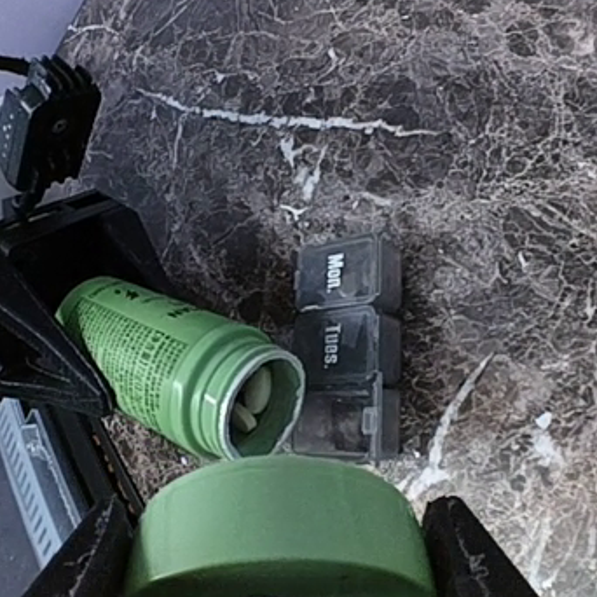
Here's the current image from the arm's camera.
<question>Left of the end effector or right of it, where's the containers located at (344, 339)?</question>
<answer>Aligning the TCP with the containers located at (344, 339) requires a shift to the right.</answer>
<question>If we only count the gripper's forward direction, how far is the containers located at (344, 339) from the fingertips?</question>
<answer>Ignoring sideways offset, the containers located at (344, 339) are ahead of the fingertips along the gripper's pointing direction by 11.5 centimeters.</answer>
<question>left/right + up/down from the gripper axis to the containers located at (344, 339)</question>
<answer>The alignment correction needed for the containers located at (344, 339) in the gripper's own frame is 2.4 centimeters to the right and 4.3 centimeters down.</answer>
